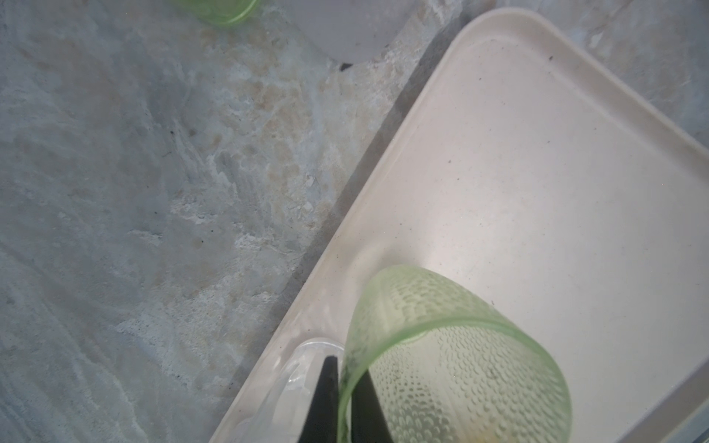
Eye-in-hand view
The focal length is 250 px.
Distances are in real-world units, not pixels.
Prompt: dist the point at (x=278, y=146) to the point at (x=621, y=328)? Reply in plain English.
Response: 26.3 cm

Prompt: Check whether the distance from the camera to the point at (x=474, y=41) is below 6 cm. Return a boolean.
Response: false

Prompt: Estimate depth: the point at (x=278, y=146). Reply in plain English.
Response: Roughly 16.5 cm from the viewpoint.

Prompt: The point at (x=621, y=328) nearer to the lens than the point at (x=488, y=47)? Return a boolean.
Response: false

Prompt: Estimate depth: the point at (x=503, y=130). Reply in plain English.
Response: That's 15.2 cm.

